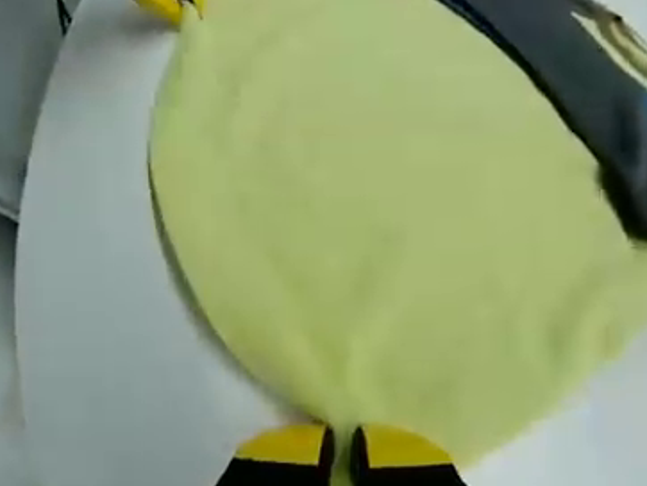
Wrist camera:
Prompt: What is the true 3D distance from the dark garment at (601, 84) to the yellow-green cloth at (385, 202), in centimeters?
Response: approx 20 cm

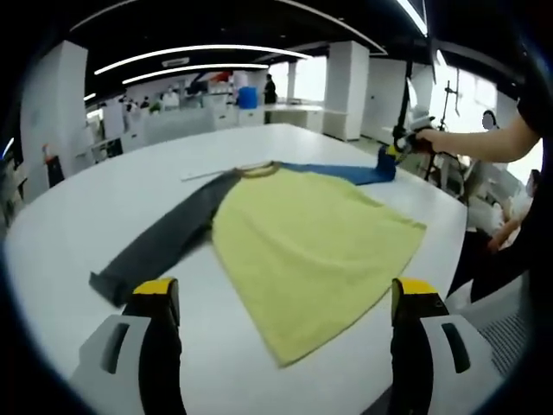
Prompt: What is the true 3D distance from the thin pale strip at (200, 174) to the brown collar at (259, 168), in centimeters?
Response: approx 17 cm

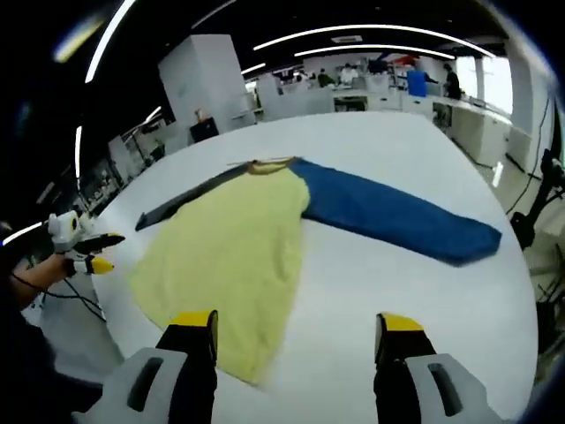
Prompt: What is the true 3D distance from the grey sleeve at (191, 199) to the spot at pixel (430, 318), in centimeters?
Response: approx 53 cm

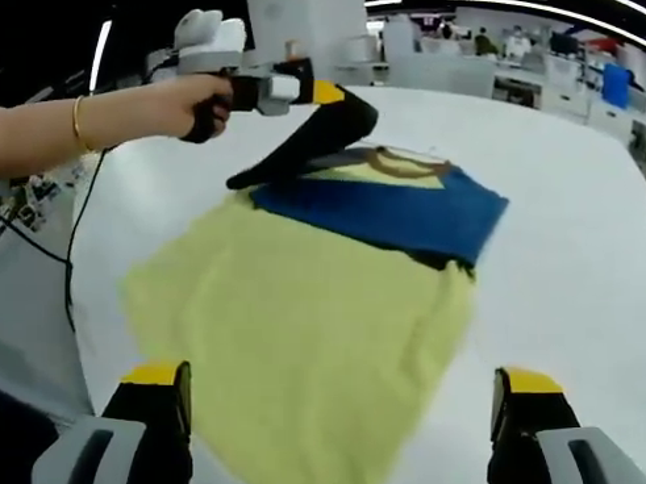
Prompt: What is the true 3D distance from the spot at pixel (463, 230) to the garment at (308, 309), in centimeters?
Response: approx 17 cm

